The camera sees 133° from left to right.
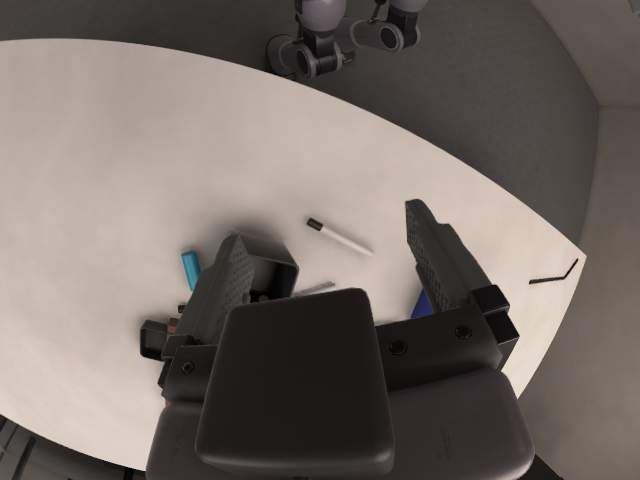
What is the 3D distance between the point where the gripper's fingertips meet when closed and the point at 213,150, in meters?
0.307

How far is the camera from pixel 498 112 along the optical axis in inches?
55.32

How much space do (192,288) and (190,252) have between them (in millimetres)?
57

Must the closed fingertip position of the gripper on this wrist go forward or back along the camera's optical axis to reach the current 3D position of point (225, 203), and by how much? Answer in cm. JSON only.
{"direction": "forward", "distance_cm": 24.9}

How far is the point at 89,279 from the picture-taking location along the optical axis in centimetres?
36.3

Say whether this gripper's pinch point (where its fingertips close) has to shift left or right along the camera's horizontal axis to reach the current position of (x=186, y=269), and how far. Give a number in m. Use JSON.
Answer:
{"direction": "left", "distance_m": 0.209}

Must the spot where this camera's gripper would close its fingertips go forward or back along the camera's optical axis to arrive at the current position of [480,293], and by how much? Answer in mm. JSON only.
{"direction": "back", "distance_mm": 78}

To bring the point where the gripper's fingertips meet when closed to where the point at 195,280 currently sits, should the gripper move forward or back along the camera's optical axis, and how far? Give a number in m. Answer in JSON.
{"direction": "forward", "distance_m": 0.240}

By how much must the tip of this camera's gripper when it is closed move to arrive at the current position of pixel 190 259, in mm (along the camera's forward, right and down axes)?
(230, -200, 31)

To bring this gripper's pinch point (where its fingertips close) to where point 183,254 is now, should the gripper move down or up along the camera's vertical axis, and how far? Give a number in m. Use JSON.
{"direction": "down", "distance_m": 0.024}

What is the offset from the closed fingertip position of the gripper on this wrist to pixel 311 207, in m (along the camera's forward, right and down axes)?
(0.291, -0.017, -0.052)

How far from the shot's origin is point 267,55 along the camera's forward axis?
2.906 feet

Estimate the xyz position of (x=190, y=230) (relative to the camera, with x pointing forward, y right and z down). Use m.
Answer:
(0.402, -0.203, -0.015)

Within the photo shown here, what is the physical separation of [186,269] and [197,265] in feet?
0.062

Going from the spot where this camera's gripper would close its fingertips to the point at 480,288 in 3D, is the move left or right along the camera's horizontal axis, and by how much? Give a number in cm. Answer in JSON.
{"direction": "right", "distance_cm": 5.2}

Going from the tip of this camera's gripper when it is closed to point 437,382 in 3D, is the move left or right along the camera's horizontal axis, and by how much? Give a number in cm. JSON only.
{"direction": "right", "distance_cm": 2.5}

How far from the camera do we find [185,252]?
402mm

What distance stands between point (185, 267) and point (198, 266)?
2.1 cm

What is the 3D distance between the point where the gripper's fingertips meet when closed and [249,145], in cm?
29.8

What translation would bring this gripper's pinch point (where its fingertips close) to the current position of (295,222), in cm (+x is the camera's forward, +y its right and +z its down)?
(29.0, -4.3, -2.7)
